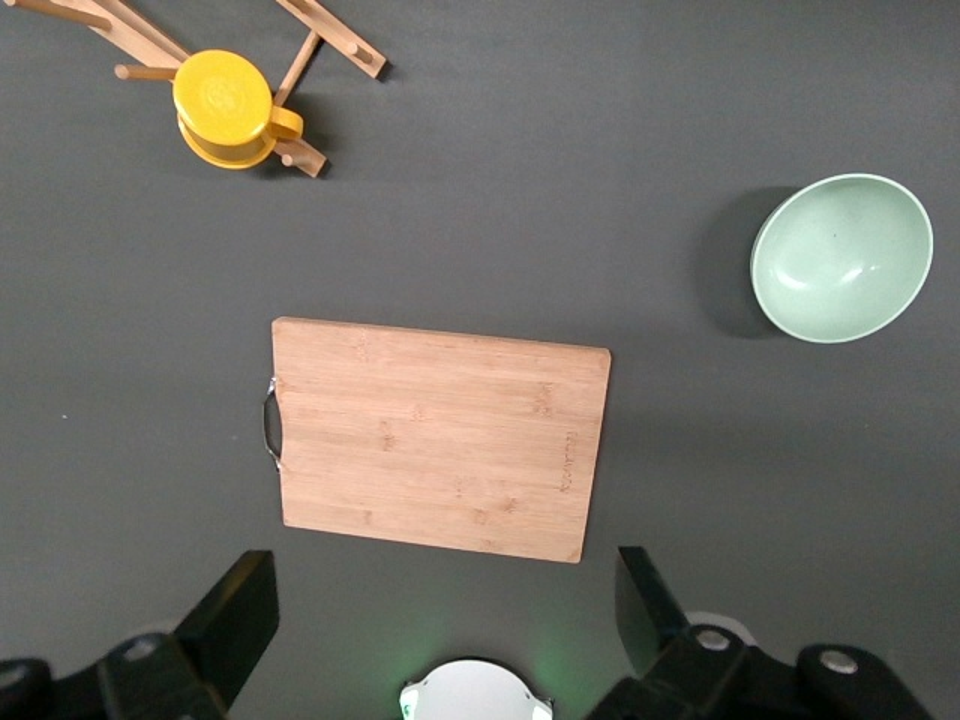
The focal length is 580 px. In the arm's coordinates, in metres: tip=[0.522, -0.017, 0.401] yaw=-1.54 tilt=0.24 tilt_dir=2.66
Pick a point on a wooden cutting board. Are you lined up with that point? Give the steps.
Wooden cutting board: pixel (428, 438)
Going straight down, the gripper lands at: (524, 305)
Gap right in the picture ≈ -0.098 m
Gap up in the picture ≈ -0.136 m
Picture right, in the arm's axes = (cos(yaw), sin(yaw)) = (cos(-1.54), sin(-1.54)) = (0.031, -1.000)
Picture up, in the arm's axes = (-sin(yaw), cos(yaw)) = (1.000, 0.031)
Move = gap right × picture right + gap up × picture up = -0.098 × (0.031, -1.000) + (-0.136) × (1.000, 0.031) = (-0.139, 0.094) m
New position = tip + move = (0.522, -0.017) + (-0.139, 0.094) = (0.383, 0.077) m
Length of the move = √((-0.139)² + 0.094²) = 0.168 m
Lined up (within 0.02 m)? 0.168 ≥ 0.02, so no
